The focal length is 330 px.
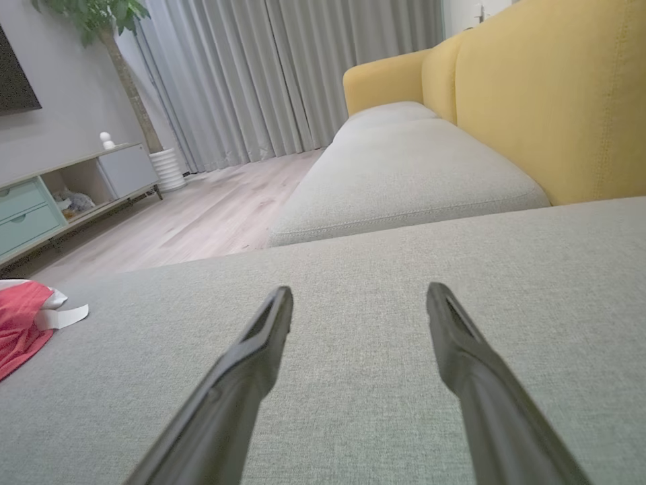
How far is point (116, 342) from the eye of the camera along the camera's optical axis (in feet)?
1.138

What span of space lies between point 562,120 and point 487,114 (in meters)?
0.475

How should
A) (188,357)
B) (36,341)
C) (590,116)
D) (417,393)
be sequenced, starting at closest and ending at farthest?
(417,393) → (188,357) → (36,341) → (590,116)

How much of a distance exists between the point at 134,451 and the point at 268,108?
3898mm

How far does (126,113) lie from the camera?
339.1cm

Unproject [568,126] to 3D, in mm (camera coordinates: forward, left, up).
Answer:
(537, -417, 199)

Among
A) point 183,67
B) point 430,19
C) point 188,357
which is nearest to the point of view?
point 188,357

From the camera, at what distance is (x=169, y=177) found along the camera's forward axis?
3.392 meters

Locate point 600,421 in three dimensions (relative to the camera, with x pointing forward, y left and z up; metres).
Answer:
(0.154, -0.148, -0.095)

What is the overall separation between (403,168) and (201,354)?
2.001 ft

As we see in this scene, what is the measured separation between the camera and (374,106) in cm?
276.1

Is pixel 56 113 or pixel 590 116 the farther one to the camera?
pixel 56 113

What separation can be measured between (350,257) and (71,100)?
3.386 m

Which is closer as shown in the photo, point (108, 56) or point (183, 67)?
point (108, 56)

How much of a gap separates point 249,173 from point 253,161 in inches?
28.52

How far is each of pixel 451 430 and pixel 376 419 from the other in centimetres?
4.4

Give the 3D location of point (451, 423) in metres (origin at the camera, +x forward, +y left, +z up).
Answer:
(0.177, -0.074, -0.104)

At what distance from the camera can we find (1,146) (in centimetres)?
231.4

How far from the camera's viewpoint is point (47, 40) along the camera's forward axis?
8.957 ft

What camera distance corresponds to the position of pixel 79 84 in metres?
2.954

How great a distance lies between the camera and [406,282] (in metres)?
0.306

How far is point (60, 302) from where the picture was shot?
0.500 meters

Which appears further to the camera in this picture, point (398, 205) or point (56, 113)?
point (56, 113)
